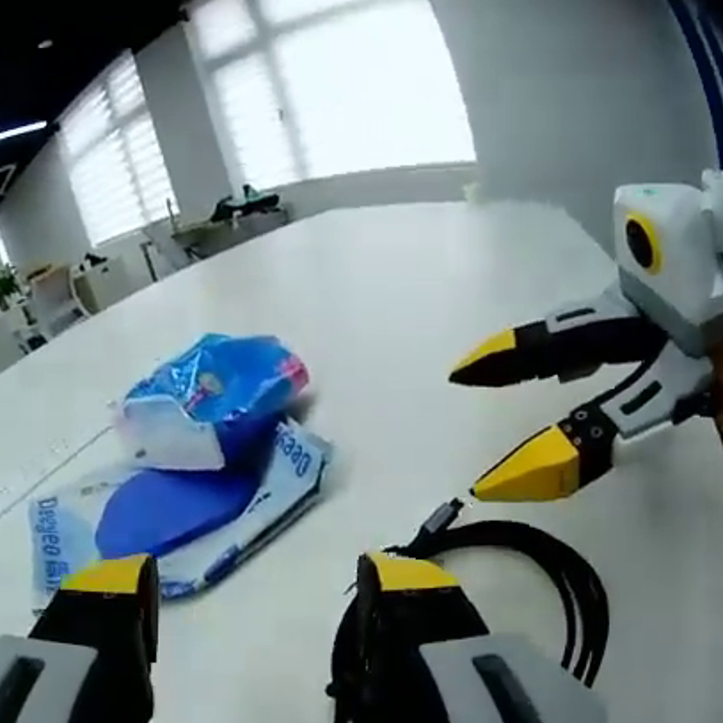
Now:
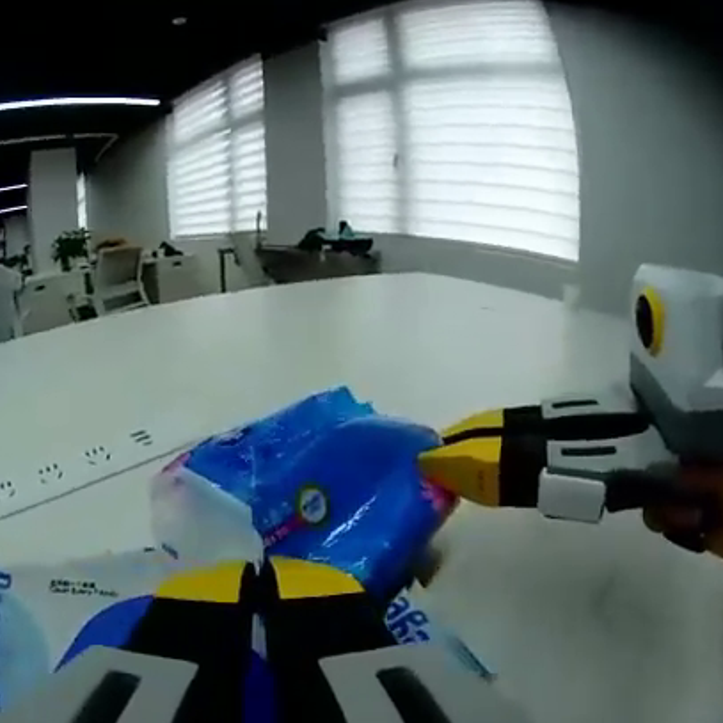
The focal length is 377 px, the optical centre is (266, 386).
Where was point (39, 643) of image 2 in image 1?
[85, 524]
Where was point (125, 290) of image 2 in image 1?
[65, 310]
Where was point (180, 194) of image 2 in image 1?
[88, 203]
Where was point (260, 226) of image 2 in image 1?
[172, 211]
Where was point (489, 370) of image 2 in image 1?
[374, 280]
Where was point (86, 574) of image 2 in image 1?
[98, 478]
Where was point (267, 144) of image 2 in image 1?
[157, 133]
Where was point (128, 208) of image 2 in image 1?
[44, 233]
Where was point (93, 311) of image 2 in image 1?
[42, 339]
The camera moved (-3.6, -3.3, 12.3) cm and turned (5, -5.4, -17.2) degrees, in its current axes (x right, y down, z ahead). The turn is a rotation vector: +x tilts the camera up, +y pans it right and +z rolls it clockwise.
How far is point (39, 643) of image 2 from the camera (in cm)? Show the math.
Same point in image 1: (85, 524)
Lens distortion: too large to triangulate
Depth ≈ 11.1 cm
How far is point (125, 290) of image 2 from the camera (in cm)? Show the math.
Same point in image 1: (65, 310)
Lens distortion: too large to triangulate
Depth ≈ 270.3 cm
